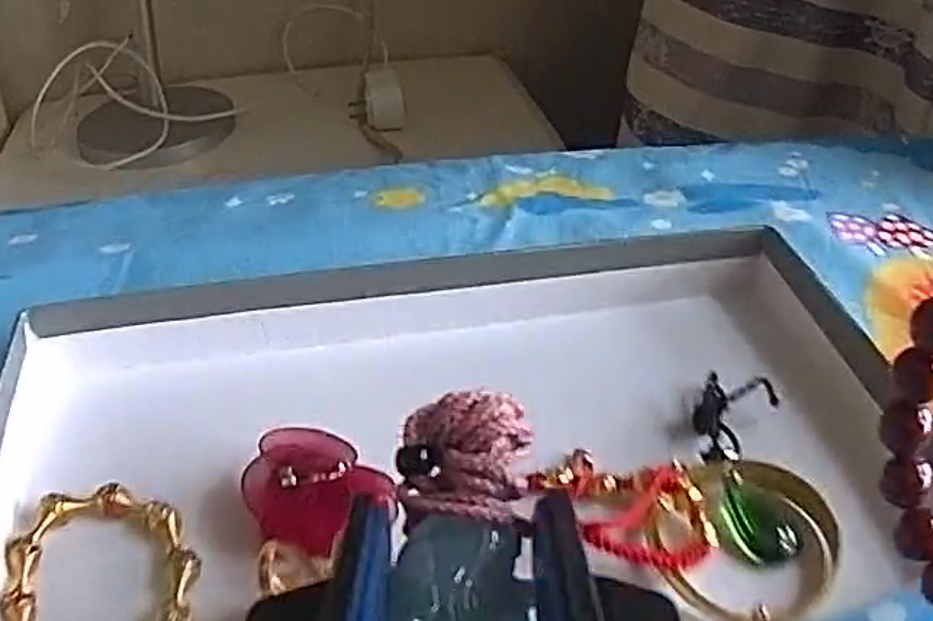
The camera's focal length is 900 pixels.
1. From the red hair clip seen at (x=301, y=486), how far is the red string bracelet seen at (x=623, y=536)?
0.094 metres
